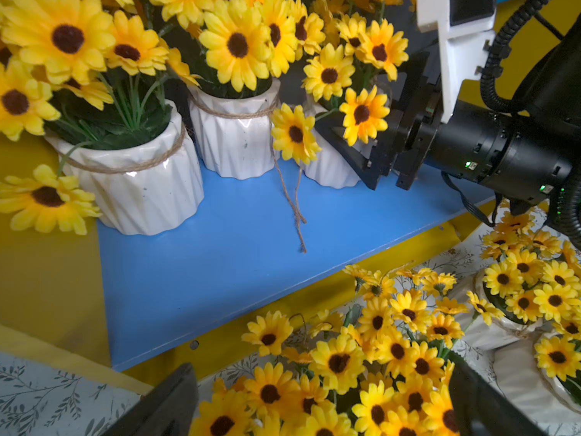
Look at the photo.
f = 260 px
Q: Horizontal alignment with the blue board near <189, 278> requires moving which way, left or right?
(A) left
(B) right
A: A
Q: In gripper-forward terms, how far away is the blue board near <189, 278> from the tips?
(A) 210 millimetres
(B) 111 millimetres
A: B
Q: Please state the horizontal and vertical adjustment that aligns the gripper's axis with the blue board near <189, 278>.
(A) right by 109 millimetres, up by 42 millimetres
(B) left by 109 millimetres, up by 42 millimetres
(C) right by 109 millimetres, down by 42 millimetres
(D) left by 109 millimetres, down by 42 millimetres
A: D
